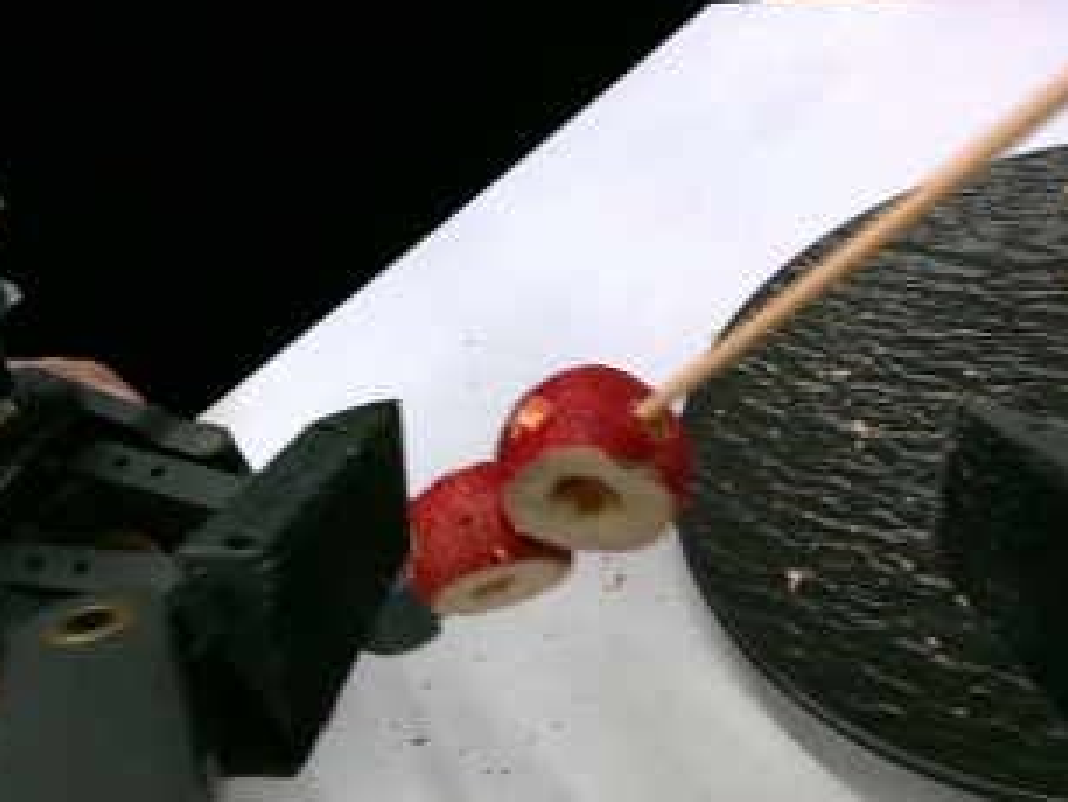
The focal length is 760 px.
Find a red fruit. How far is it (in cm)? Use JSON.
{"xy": [481, 569], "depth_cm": 12.7}
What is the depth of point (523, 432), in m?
0.112
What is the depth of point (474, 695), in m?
0.239
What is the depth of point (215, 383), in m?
1.015
